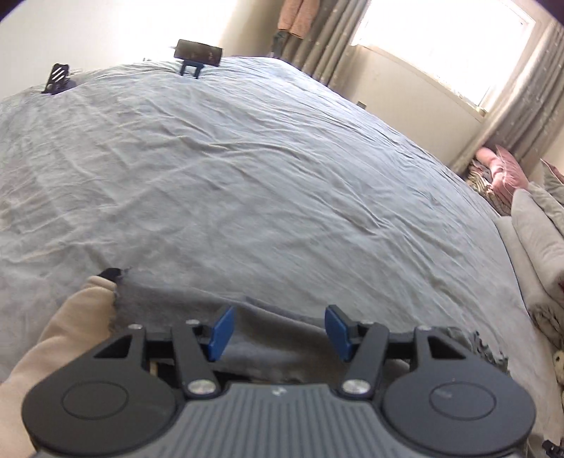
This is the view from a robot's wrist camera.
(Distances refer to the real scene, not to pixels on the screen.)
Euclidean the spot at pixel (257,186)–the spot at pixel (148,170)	162 mm
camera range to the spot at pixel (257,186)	381 mm
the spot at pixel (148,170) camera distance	324 mm
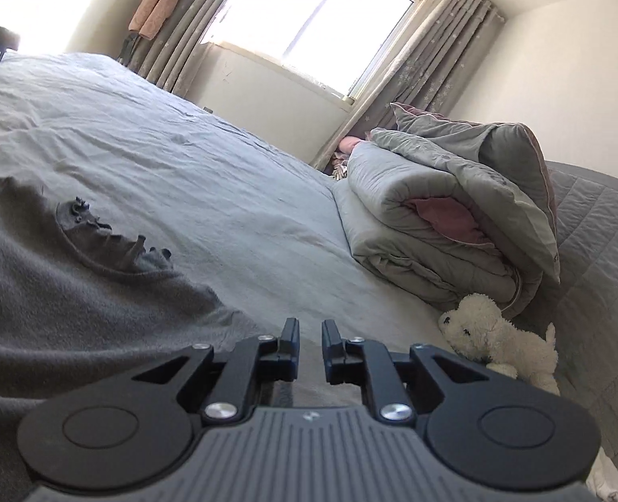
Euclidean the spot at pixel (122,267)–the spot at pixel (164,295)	42 mm
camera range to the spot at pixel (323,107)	2189 mm
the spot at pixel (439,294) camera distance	605 mm
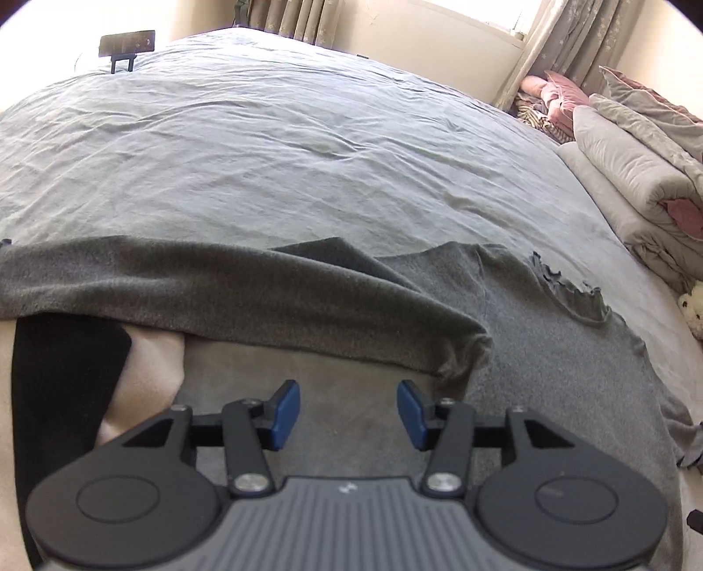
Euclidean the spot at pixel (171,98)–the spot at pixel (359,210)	419 mm
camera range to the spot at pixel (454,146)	521 mm
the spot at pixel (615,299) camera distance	361 mm
